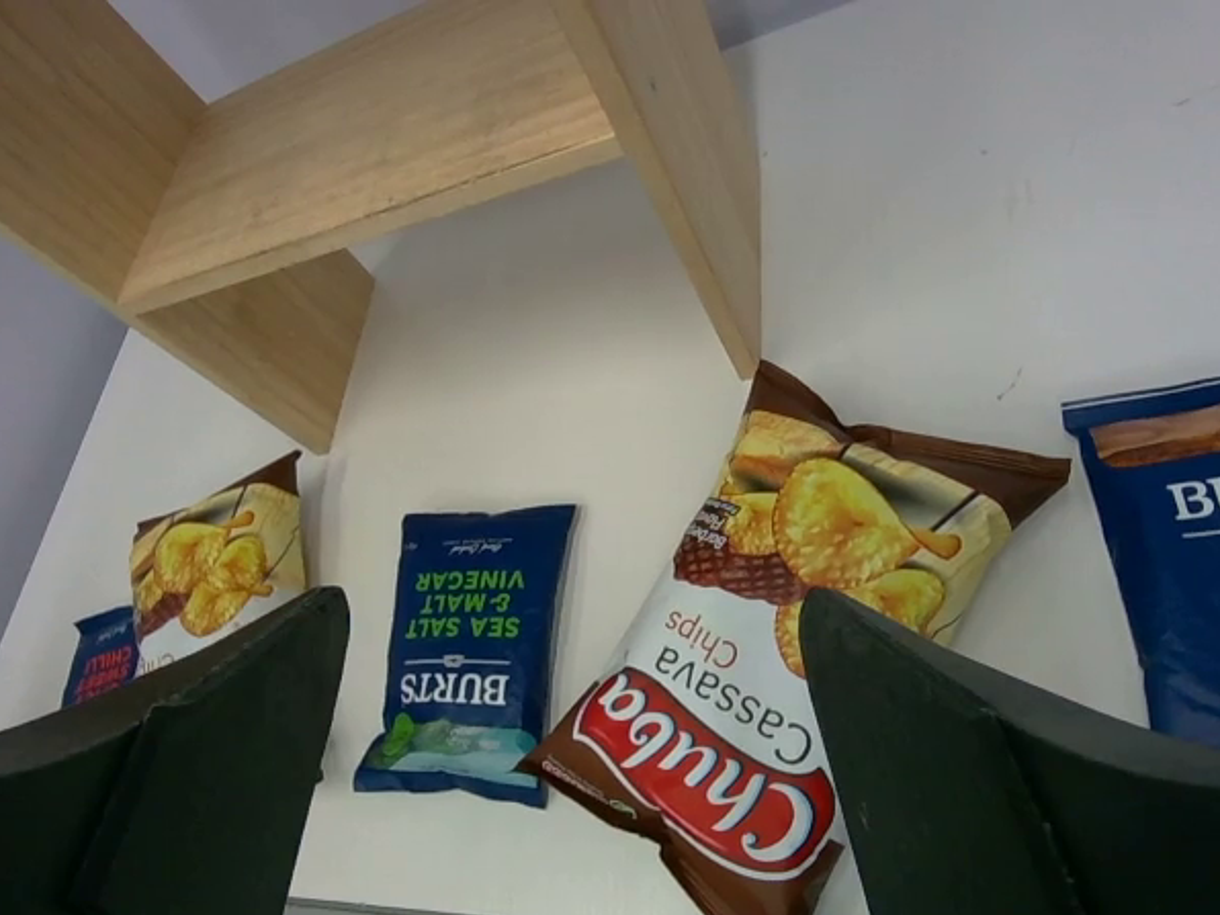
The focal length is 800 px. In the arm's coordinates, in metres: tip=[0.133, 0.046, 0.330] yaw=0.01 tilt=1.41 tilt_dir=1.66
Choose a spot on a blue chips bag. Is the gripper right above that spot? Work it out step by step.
Blue chips bag: pixel (473, 633)
Spot straight below the gripper: (860, 826)
Error right in the image ≈ -0.214 m
Error up in the image ≈ 0.127 m
Image right, in the arm's axes = (cos(yaw), sin(yaw)) = (cos(0.01), sin(0.01)) = (1.000, 0.010)
Image up, in the arm's axes = (-sin(yaw), cos(yaw)) = (-0.010, 1.000)
Move = error right × image right + error up × image up = -0.214 × (1.000, 0.010) + 0.127 × (-0.010, 1.000) = (-0.215, 0.125) m
New position = tip + move = (0.133, 0.046) + (-0.215, 0.125) = (-0.082, 0.171) m
Length of the move = √((-0.215)² + 0.125²) = 0.249 m
Lined up (within 0.02 m)? 0.249 ≥ 0.02, so no
